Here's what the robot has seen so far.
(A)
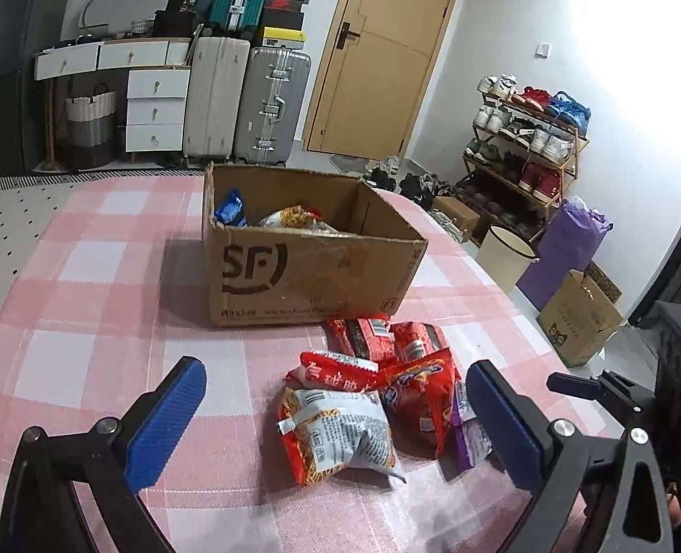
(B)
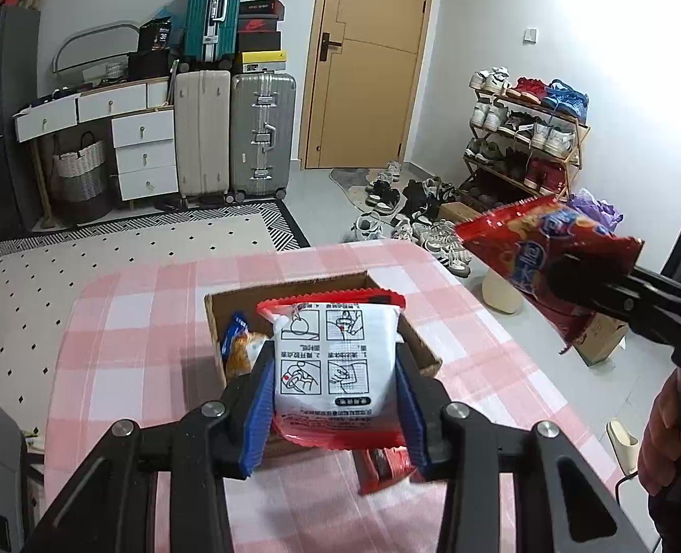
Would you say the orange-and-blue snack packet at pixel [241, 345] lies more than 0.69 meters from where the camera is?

Nope

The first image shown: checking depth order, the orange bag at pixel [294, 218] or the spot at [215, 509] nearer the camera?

spot at [215, 509]

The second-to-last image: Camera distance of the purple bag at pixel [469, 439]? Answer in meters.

0.229

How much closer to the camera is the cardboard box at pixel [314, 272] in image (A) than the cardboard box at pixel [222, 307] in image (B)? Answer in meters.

0.078

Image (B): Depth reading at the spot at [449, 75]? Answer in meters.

2.298

